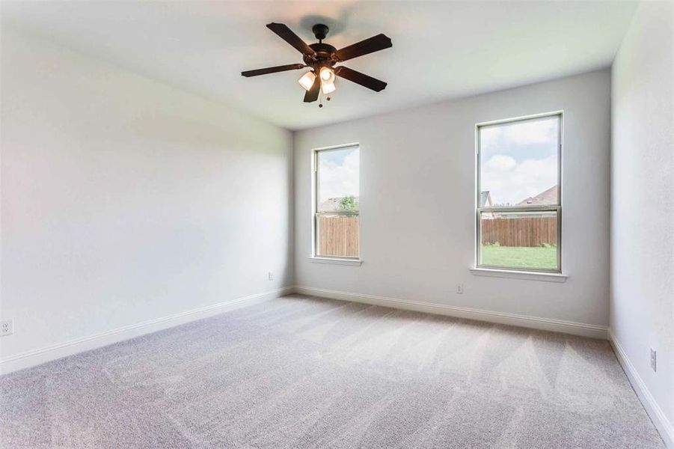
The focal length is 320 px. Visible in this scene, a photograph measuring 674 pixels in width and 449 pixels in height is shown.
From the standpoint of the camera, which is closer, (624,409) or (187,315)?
(624,409)

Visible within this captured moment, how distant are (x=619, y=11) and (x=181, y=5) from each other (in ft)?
10.1

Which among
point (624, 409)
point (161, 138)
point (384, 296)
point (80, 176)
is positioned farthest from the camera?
point (384, 296)

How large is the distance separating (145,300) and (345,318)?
2.19 metres

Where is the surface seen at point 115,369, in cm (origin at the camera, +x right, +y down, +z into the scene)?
(-175, 114, 256)

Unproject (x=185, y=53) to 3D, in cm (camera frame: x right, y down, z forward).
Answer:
(-134, -151, 286)

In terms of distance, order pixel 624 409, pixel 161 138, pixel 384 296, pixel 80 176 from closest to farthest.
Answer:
pixel 624 409
pixel 80 176
pixel 161 138
pixel 384 296

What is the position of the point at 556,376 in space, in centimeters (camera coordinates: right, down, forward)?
(167, 115, 246)

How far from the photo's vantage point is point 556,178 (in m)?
3.48

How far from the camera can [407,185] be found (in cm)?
432

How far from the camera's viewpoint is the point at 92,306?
9.71 ft

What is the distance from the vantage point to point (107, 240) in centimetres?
306

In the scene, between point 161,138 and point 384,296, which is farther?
point 384,296

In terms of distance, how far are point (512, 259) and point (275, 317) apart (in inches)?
113

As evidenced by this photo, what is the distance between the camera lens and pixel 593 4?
223 centimetres

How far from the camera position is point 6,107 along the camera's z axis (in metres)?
2.48

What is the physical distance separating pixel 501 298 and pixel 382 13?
3147 millimetres

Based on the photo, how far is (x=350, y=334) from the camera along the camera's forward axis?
11.1 feet

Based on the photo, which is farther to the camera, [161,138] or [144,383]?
[161,138]

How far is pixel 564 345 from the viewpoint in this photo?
3031 millimetres

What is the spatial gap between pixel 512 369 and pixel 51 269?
152 inches

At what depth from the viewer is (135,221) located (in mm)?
3273

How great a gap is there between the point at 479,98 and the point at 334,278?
3.10 m
